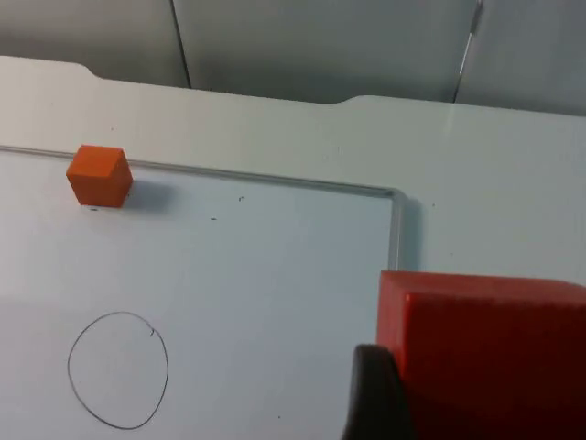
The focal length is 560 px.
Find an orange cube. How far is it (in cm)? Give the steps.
Location: (99, 177)
Edge pixels: (66, 174), (131, 178)
Apparent size = √((131 − 66)² + (178 − 174)²) = 65 px
True size ≈ 7.3 cm
Depth = focal length × true size ÷ apparent size = 560 × 7.3 ÷ 65 = 62.9 cm
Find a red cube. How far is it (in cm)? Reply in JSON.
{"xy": [485, 340], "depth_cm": 10.5}
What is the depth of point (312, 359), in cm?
52.8
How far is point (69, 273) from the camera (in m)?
0.591
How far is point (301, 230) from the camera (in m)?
0.625
